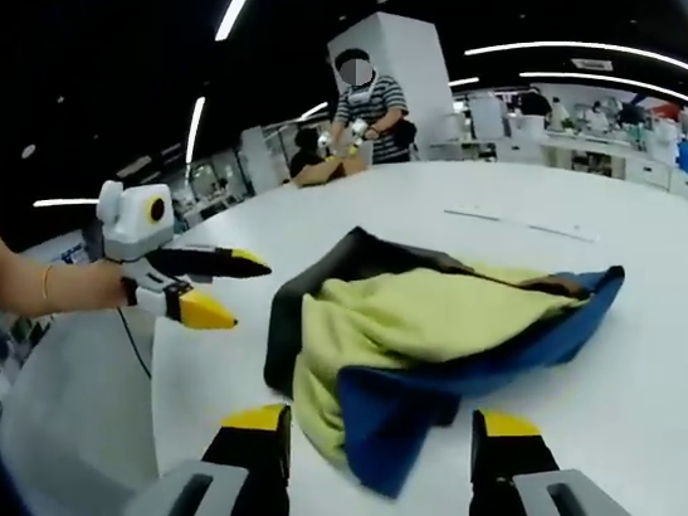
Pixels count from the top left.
- I need the actual distance from the point at x=542, y=413 to the point at x=557, y=428, not the on-screen one. Report lengths in mm. Roughly is fine.
- 17 mm
- If I'm looking through this camera, how far away is the point at x=211, y=154? Report lengths in mm. Roughly is fine.
- 4933 mm
- What is the depth value of the point at x=432, y=453? Report lengths in mm. Roughly is fine.
- 123 mm
- the depth at the point at x=331, y=264? Report lengths in mm. Roughly is fine.
- 305 mm
- how far between the point at x=432, y=453 and the point at x=211, y=154
Report lengths in mm. Roughly is fine.
- 6109 mm
- Depth ordering question: the point at x=466, y=268 in front of the point at x=542, y=413 relative to the camera? Reply YES or NO.
- NO
- Looking at this photo, what's the depth of the point at x=566, y=242? Report lengths in mm. Roughly is fine.
- 282 mm
- Work out how far the point at x=557, y=428 is from the camera's viewpoint. Report lengths in mm. Roughly is fine.
- 100 mm
